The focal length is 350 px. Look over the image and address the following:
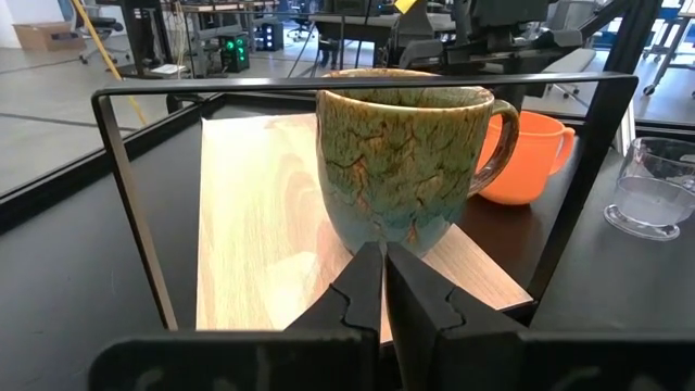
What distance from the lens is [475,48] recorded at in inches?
14.49

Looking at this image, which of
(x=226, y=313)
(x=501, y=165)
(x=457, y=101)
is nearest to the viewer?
(x=226, y=313)

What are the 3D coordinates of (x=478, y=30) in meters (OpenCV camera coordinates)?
(0.128, -0.168, 0.348)

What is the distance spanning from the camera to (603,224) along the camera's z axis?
1.298 feet

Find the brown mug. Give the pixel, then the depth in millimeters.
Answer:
[402, 163], 180 millimeters

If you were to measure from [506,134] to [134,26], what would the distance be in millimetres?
5672

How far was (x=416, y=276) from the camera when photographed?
3.12 inches

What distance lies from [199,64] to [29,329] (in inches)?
219.41

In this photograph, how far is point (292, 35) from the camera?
5.503 m

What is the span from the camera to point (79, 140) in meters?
2.984

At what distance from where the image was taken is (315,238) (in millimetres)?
270

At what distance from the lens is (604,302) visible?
29.2 centimetres

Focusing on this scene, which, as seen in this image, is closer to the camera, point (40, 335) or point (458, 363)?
point (458, 363)

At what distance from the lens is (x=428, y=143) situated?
0.176m

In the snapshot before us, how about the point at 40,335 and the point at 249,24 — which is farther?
the point at 249,24

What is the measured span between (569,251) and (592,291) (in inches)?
2.23

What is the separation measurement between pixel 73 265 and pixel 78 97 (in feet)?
15.810

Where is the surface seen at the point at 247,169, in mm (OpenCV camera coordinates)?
(-108, -30, 366)
